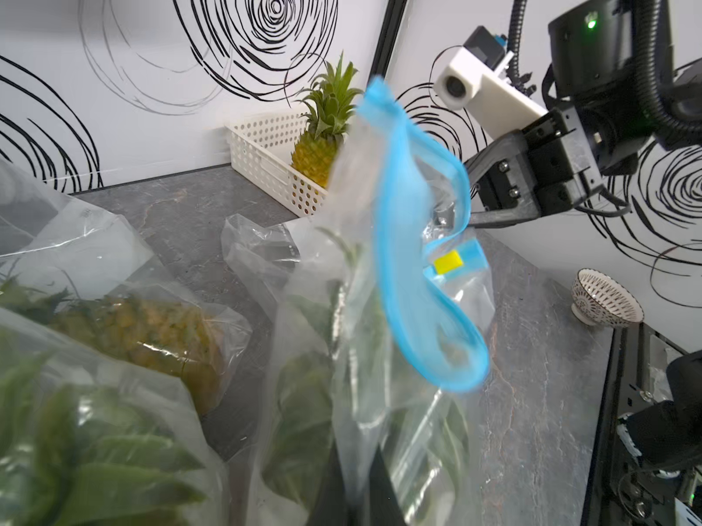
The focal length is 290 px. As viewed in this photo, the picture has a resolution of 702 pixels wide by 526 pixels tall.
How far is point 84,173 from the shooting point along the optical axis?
0.45 m

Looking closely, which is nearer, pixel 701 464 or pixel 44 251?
pixel 44 251

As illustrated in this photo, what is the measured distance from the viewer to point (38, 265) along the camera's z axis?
0.21 metres

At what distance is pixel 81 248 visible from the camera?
0.23 meters

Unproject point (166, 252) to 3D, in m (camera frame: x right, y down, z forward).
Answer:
(-0.248, -0.013, 0.399)

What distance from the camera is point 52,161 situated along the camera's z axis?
1.369ft

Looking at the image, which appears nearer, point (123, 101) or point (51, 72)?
point (51, 72)

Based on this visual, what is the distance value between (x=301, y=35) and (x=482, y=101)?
19.23 inches

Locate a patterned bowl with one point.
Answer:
[606, 304]

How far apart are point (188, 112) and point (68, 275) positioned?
0.39 meters

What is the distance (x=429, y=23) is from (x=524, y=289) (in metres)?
0.58

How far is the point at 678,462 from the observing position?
33.3cm

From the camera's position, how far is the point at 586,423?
1.283 ft

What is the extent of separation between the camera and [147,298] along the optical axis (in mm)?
247

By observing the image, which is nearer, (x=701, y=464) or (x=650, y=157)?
(x=701, y=464)

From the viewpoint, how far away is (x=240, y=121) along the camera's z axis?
21.32 inches

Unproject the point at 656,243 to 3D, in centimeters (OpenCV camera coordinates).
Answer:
(56.0, -3.3, 53.3)

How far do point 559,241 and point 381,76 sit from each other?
1.853 ft
